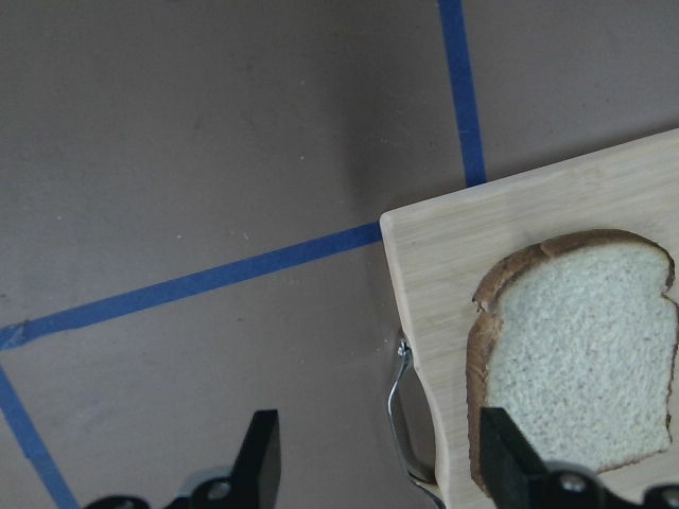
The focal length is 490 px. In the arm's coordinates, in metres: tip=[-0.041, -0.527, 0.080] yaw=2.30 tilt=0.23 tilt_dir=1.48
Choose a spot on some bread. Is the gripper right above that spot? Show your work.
Bread: at (584, 362)
Going straight down, the gripper lands at: (338, 325)
Error right in the image ≈ 0.117 m
Error up in the image ≈ -0.020 m
Image right, in the arm's axes = (cos(yaw), sin(yaw)) = (cos(2.30), sin(2.30)) = (-0.666, 0.746)
Image up, in the arm's axes = (-sin(yaw), cos(yaw)) = (-0.746, -0.666)
Move = error right × image right + error up × image up = 0.117 × (-0.666, 0.746) + (-0.020) × (-0.746, -0.666) = (-0.063, 0.101) m
Goal = tip + move = (-0.041, -0.527) + (-0.063, 0.101) = (-0.104, -0.426) m
Distance to move = √((-0.063)² + 0.101²) = 0.119 m
Lined up (within 0.02 m)? 0.119 ≥ 0.02, so no
